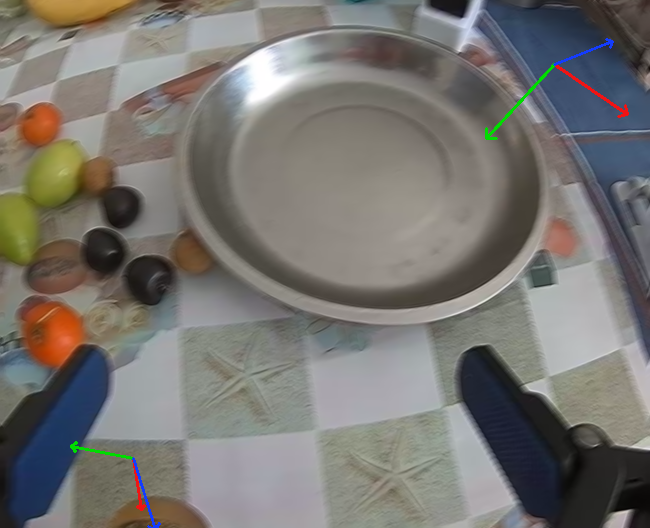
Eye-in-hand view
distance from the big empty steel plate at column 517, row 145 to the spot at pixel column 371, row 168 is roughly 102 mm
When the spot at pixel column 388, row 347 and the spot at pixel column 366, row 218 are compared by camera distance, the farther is the spot at pixel column 366, row 218.
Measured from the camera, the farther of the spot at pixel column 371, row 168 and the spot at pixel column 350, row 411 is the spot at pixel column 371, row 168.
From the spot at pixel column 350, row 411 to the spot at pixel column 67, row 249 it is 198 mm.
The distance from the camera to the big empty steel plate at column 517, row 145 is 245 mm.
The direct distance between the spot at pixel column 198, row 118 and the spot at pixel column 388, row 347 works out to 177 mm.
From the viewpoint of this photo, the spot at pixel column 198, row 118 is 237 mm away.
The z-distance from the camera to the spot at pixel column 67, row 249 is 227 mm.
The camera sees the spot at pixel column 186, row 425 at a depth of 188 mm.
